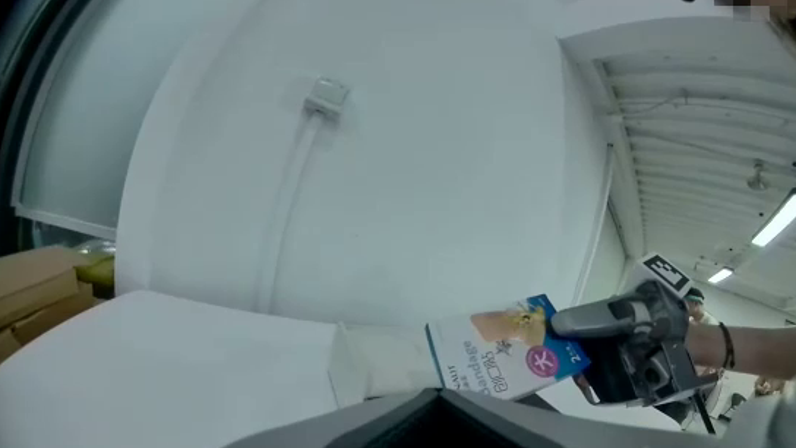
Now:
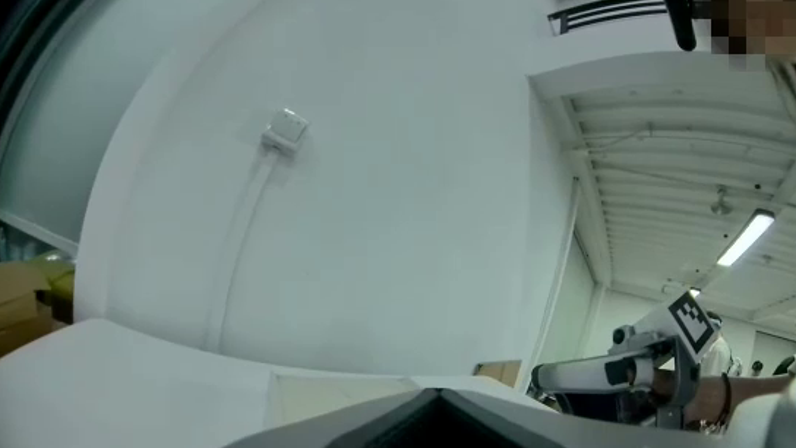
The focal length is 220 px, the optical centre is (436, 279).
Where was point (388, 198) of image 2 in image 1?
[430, 161]
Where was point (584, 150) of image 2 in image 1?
[618, 115]
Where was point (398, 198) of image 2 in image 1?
[440, 161]
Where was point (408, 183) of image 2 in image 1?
[449, 146]
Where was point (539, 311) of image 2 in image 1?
[572, 281]
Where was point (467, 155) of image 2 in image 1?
[504, 119]
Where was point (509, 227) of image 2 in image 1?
[546, 193]
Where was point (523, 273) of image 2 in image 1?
[558, 241]
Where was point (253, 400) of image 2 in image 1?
[311, 356]
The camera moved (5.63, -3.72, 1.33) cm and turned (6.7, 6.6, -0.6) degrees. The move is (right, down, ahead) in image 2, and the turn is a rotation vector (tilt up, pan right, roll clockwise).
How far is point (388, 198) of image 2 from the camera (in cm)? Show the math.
Match in image 1: (430, 161)
Lens distortion: too large to triangulate
Depth by eye ≈ 61.8 cm
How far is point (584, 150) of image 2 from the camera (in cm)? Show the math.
Match in image 1: (618, 115)
Lens distortion: too large to triangulate
Depth by eye ≈ 154.1 cm
